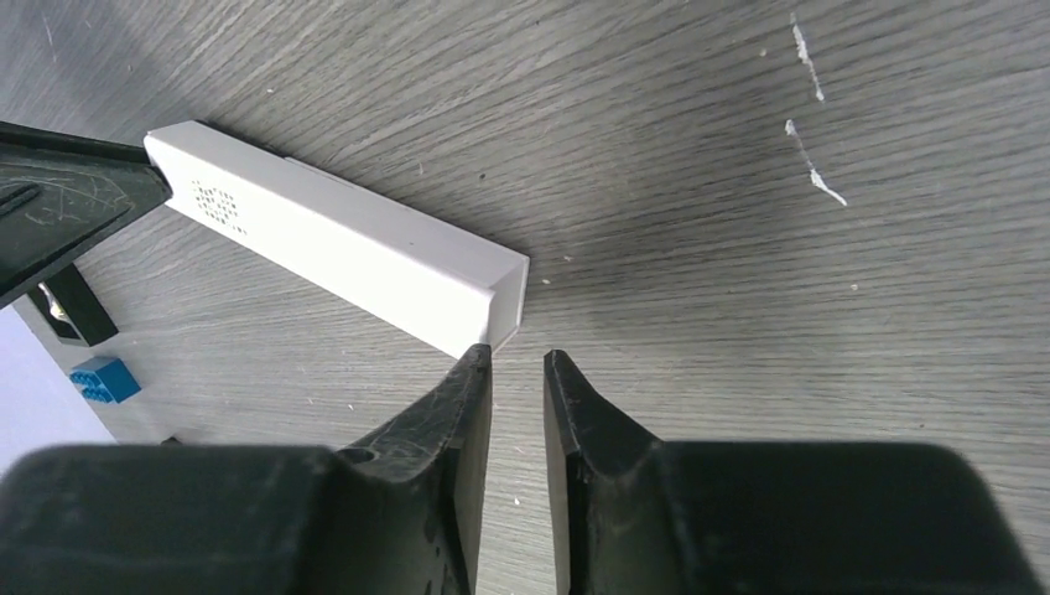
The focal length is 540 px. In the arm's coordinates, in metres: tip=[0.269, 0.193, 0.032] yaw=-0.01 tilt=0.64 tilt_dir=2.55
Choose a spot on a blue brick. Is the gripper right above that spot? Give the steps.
Blue brick: at (103, 378)
Where the gripper would land: (555, 323)
Gap right in the picture ~ -0.392 m
Gap up in the picture ~ -0.182 m
Picture right, in the arm's axes = (cos(yaw), sin(yaw)) = (cos(-0.01), sin(-0.01)) = (1.000, -0.010)
Picture up, in the arm's axes = (-sin(yaw), cos(yaw)) = (0.010, 1.000)
Move = gap right * picture right + gap up * picture up = -0.392 * (1.000, -0.010) + (-0.182) * (0.010, 1.000) = (-0.394, -0.178) m
Goal = tip + move = (0.269, 0.193) + (-0.394, -0.178) = (-0.125, 0.015) m
Distance to move = sqrt((-0.394)**2 + (-0.178)**2) = 0.432 m
Lined up (within 0.02 m)? 0.432 >= 0.02, so no
